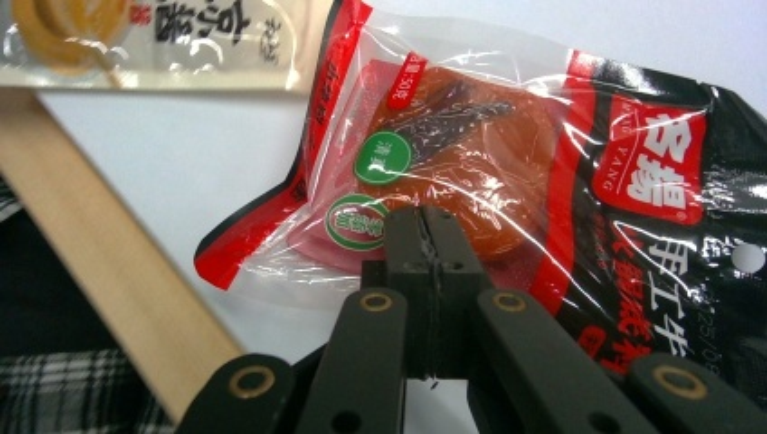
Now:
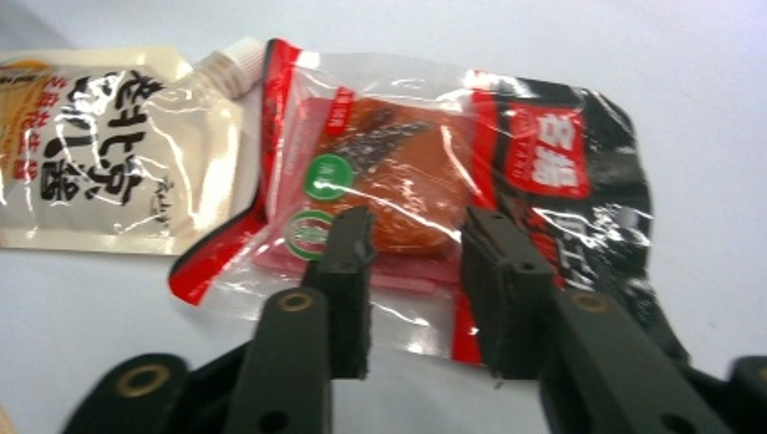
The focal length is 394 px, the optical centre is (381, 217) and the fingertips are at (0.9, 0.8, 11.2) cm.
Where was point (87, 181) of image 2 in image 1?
[199, 22]
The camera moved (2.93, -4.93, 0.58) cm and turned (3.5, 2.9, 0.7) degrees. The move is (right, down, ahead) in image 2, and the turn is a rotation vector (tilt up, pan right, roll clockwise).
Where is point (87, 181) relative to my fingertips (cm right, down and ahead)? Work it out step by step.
Match in image 1: (199, 22)
Lens distortion: small
With the camera's turn undone = (199, 22) rotated by (-3.5, -2.9, -0.7) degrees = (177, 49)
Shift in y = 49 - 181 = -132 px
Pixels from centre = 49 - 217 = -168 px
Depth = (focal length * move down - pixels from centre * move ahead) / shift = (394 * (-4.93) - (-168) * 0.58) / (-132) = (-1942.42 - (-97.44)) / (-132) = -1844.98 / (-132) = 14.0 cm
Right of the camera = (x - centre x) * depth / focal length = (87 - 381) * 14.0 / 394 = -10.4 cm
Down from the camera = (y - centre y) * depth / focal length = (181 - 217) * 14.0 / 394 = -1.3 cm
From the fingertips = (right, down, depth) - fingertips = (-10.4, -1.3, 14.0) - (0.9, 0.8, 11.2) = (-11.3, -2.1, 2.8) cm
Between the fingers? no
